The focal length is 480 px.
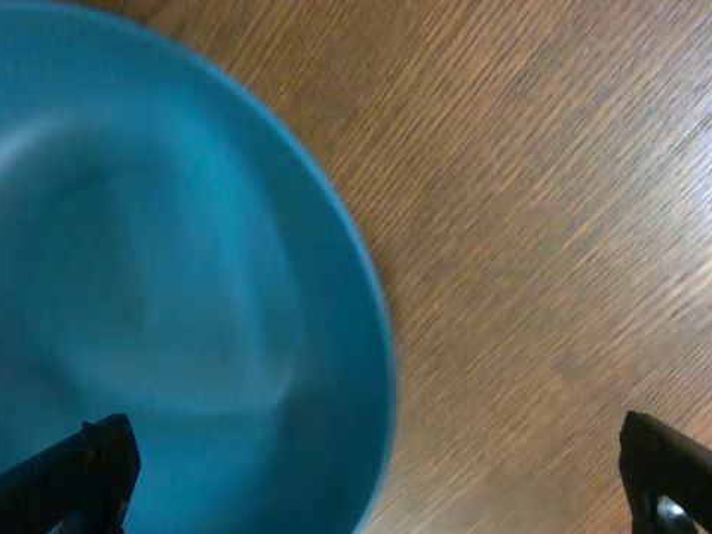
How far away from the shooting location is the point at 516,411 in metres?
0.173

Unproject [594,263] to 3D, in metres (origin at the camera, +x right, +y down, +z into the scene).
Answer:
(0.078, -0.001, 0.155)

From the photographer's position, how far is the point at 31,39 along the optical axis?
0.504 feet

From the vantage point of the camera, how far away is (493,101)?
149 mm

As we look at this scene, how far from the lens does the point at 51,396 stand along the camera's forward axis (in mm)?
206

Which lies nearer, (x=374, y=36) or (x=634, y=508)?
(x=634, y=508)

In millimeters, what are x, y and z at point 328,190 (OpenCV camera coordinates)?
(-9, -26, 163)

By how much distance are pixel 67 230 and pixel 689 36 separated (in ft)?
0.720

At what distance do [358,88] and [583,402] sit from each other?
0.133m

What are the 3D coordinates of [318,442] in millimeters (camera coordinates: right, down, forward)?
(-15, 68, 187)

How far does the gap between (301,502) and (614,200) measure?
0.522 ft

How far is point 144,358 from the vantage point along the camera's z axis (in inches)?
7.70

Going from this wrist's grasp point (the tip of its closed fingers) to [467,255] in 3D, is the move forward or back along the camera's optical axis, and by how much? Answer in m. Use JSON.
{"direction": "forward", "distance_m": 0.067}

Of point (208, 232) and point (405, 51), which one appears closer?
point (405, 51)

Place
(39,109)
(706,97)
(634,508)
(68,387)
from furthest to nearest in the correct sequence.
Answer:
(68,387) → (39,109) → (706,97) → (634,508)

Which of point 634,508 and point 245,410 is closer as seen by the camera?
point 634,508

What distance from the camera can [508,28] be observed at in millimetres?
143

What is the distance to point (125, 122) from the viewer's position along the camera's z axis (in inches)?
6.63

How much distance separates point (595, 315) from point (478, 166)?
0.209ft

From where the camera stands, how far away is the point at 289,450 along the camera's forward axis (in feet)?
0.631

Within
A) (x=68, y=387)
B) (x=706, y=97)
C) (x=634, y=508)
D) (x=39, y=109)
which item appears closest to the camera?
(x=634, y=508)

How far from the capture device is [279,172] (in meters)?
0.165

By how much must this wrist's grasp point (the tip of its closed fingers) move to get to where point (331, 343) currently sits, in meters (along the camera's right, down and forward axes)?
(-0.011, -0.006, 0.082)

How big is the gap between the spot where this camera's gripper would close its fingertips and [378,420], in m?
0.083

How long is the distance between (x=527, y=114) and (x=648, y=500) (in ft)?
0.363

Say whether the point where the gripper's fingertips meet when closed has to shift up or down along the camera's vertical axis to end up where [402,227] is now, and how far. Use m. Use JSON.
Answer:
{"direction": "up", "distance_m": 0.048}
